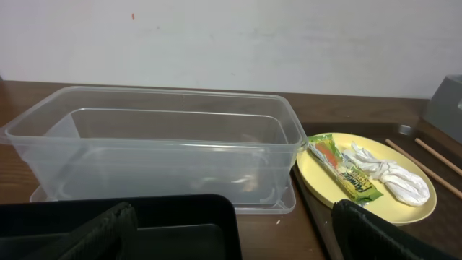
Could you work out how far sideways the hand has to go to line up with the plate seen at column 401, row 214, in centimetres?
21.5 centimetres right
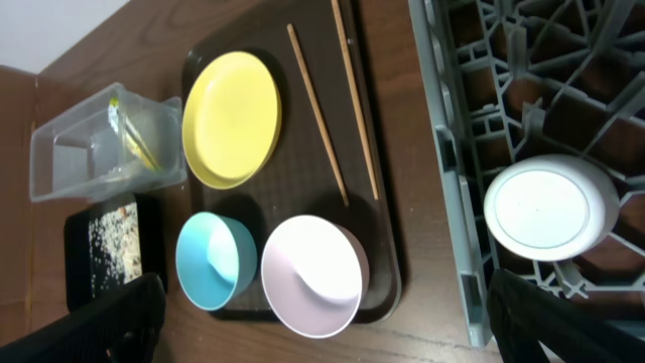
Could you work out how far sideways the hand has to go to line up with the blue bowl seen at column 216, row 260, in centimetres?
14.7 centimetres left
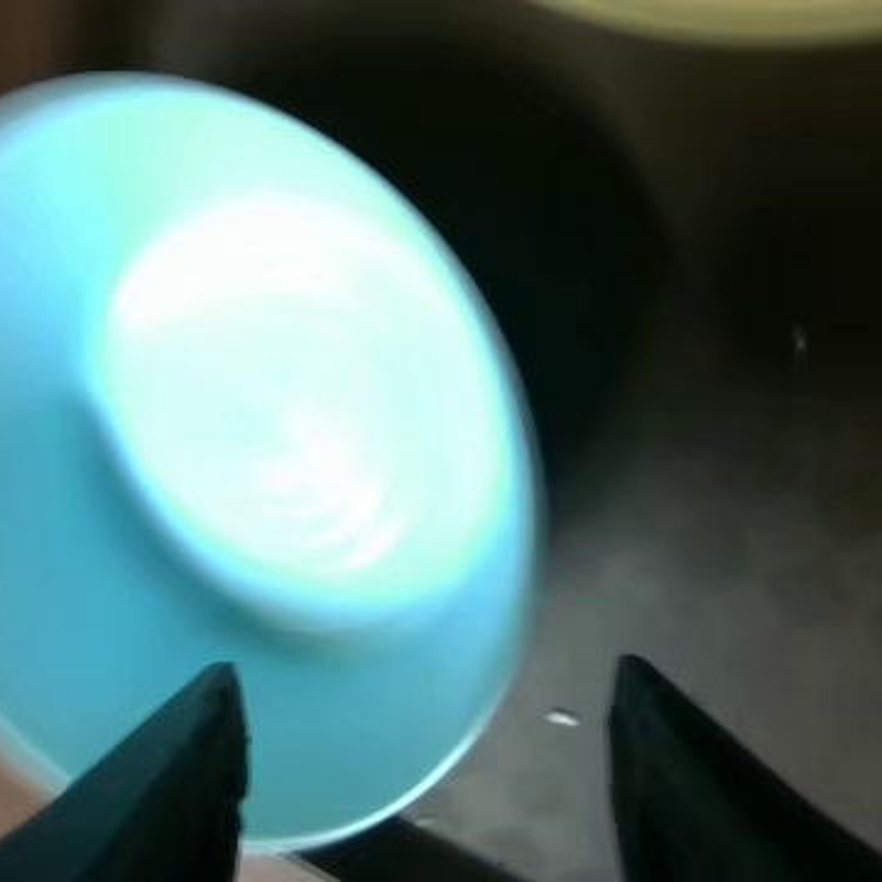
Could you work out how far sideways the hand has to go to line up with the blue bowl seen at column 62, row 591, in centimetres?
7.2 centimetres left
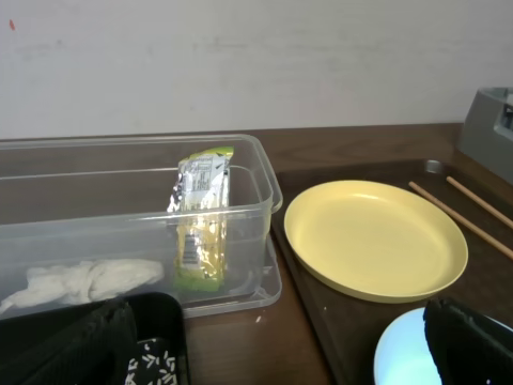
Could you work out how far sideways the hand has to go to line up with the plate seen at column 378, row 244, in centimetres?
10.6 centimetres right
